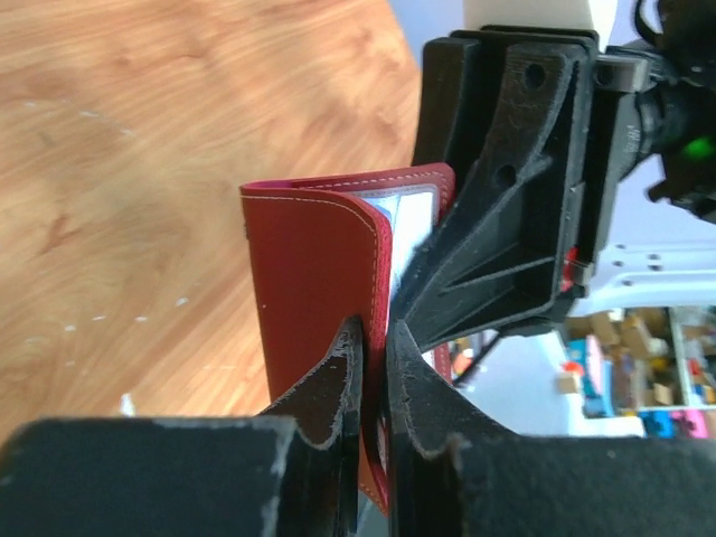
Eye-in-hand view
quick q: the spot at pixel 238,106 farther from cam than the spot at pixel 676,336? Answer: no
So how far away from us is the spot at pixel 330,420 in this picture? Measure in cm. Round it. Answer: 8cm
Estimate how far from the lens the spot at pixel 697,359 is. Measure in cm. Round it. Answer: 402cm
